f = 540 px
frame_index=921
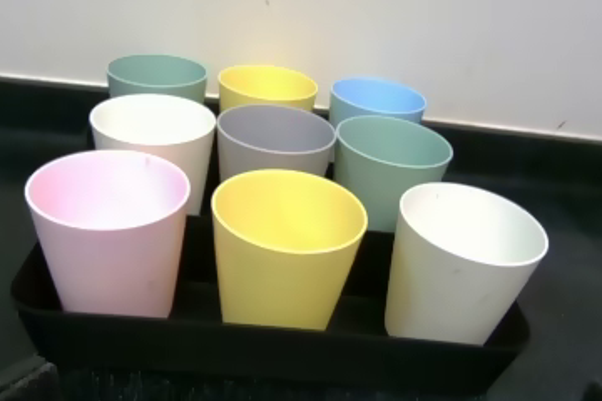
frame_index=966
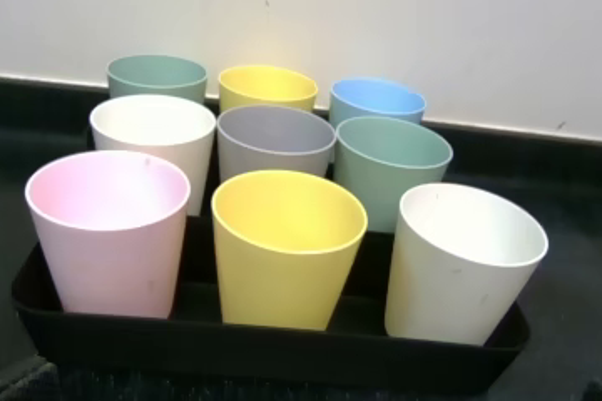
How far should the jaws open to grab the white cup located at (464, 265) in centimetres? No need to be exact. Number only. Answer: 7
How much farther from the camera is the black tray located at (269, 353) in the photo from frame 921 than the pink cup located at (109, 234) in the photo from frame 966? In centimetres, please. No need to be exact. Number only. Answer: 4
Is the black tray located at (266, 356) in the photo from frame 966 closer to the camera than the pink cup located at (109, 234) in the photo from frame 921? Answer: no
